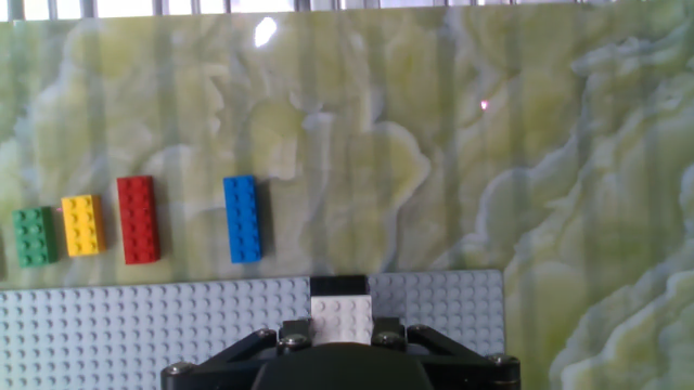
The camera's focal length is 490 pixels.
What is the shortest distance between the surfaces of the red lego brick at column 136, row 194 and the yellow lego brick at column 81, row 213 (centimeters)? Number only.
1.0

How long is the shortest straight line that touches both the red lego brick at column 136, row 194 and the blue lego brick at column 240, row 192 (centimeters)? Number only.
3.8

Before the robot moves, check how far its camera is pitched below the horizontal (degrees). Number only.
87

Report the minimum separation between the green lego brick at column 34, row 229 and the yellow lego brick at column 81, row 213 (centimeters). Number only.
0.9

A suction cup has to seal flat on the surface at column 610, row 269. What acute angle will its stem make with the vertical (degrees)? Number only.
0

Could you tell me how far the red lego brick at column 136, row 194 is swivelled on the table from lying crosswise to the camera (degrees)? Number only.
84

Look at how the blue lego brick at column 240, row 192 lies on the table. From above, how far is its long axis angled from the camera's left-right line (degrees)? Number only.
84

